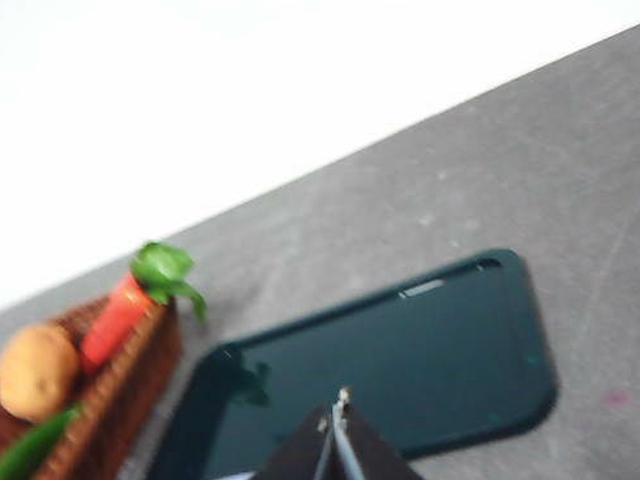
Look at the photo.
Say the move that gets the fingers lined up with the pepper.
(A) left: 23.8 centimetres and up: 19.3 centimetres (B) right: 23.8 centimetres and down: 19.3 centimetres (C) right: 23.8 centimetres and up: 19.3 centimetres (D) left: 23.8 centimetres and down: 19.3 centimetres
D
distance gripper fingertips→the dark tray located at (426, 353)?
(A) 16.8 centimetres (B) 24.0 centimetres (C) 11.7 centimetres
B
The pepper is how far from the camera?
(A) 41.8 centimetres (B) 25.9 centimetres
A
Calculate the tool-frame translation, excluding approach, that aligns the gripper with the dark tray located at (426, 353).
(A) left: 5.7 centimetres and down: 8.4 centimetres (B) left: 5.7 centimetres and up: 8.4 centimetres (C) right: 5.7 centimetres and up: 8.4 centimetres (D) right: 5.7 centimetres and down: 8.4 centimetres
D
